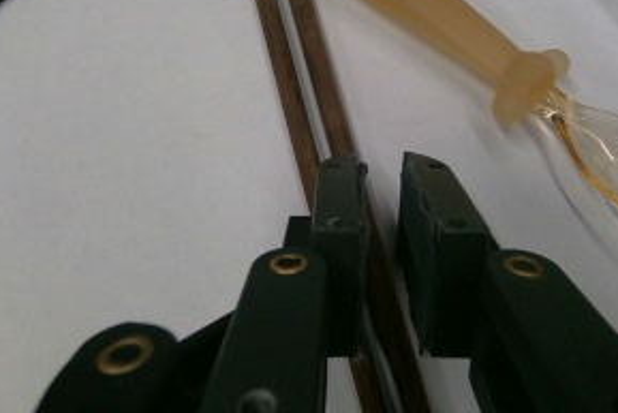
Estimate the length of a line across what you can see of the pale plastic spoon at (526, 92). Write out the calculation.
Physical span ≈ 2.3 cm
Endpoints: (506, 123), (554, 49)
Span in the image = √((554 - 506)² + (123 - 49)²) = 88 px
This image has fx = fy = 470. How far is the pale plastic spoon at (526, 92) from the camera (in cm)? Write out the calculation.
Depth = focal length · physical span / span in the image = 470 · 2.3 / 88 = 12.3 cm
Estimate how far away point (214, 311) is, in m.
0.108
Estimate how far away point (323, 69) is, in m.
0.134
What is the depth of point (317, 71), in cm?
13.4
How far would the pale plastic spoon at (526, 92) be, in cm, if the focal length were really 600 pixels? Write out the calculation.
Depth = focal length · physical span / span in the image = 600 · 2.3 / 88 = 15.7 cm
